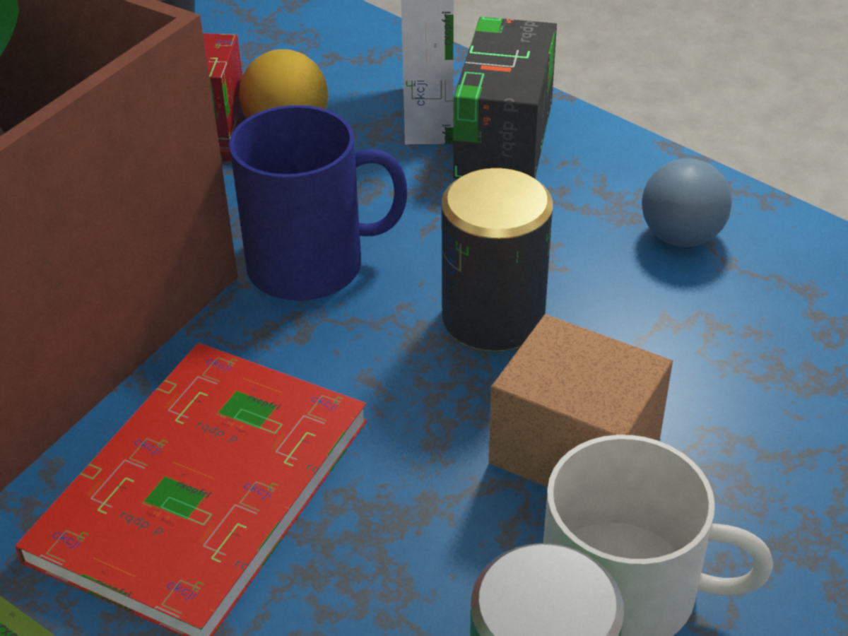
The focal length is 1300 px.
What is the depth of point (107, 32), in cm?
86.9
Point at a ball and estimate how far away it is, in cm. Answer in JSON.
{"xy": [282, 83], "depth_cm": 105.1}
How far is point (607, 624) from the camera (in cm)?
61.5
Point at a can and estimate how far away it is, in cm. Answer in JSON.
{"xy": [495, 258], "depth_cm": 84.8}
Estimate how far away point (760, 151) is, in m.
2.435
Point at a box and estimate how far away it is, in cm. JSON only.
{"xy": [572, 396], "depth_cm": 77.8}
